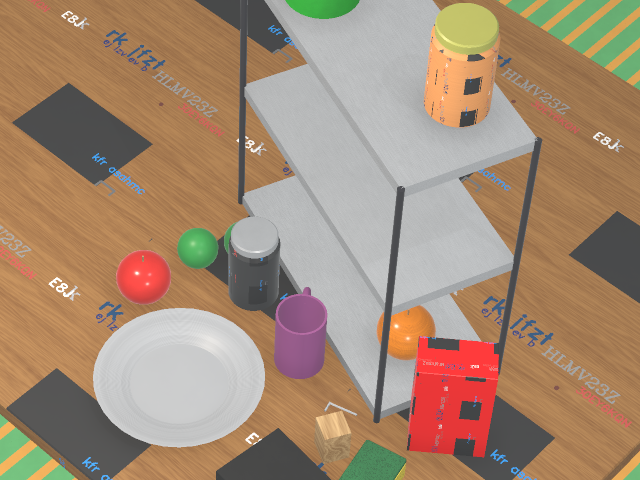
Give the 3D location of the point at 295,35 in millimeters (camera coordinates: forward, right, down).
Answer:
(2472, -30, -248)

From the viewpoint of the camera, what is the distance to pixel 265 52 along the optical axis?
309.9 centimetres

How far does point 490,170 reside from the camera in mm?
2962

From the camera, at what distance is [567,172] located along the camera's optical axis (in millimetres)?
2966

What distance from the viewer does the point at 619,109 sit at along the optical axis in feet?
10.010

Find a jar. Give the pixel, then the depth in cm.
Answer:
[462,65], 229.8 cm

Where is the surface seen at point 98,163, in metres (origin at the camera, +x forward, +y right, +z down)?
(2.941, -0.319, -0.110)

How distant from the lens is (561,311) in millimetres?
2801

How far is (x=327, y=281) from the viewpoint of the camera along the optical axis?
9.176 ft

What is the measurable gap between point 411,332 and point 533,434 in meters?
0.208

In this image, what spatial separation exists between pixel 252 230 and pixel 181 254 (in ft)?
0.454

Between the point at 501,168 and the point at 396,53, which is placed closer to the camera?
the point at 396,53

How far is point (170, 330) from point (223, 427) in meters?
0.177

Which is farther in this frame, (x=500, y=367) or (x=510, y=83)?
(x=510, y=83)

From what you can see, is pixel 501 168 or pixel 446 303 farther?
pixel 501 168

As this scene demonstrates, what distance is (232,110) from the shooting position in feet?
9.904

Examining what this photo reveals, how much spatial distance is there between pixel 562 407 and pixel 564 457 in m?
0.079

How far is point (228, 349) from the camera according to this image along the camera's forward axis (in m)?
2.724
